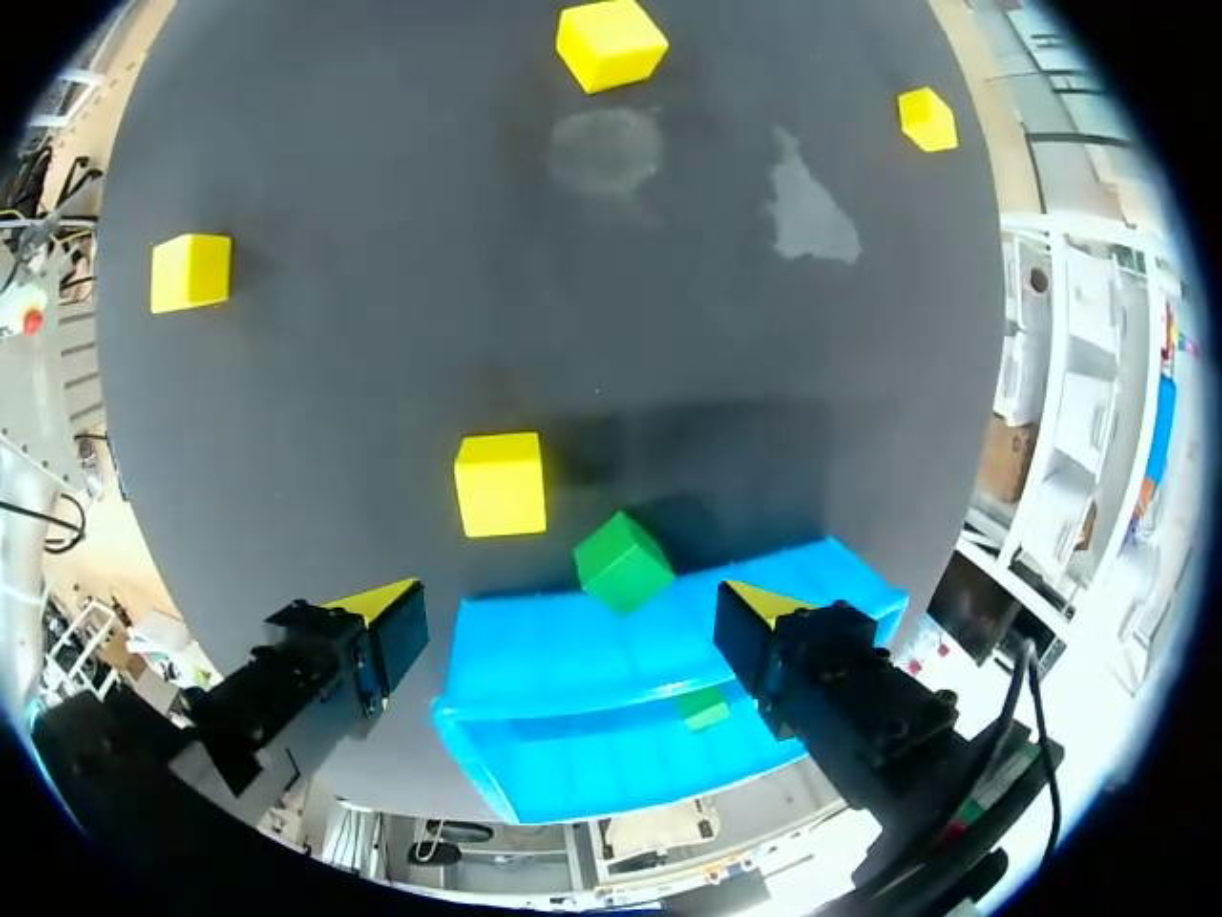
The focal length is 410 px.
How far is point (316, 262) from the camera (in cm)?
12.2
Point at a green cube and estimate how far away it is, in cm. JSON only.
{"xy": [625, 558], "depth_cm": 15.0}
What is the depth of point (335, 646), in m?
0.057
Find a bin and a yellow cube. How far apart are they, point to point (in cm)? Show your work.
Bin: pixel (631, 648), depth ~ 14.8 cm
Yellow cube: pixel (501, 484), depth ~ 13.0 cm
Gap in the image plane ~ 8.3 cm
Depth gap = 14.8 - 13.0 = 1.8 cm
Straight-line distance = sqrt(gap in the image plane**2 + depth gap**2) = sqrt(8.3**2 + 1.8**2) = 8.5 cm
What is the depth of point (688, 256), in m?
0.140
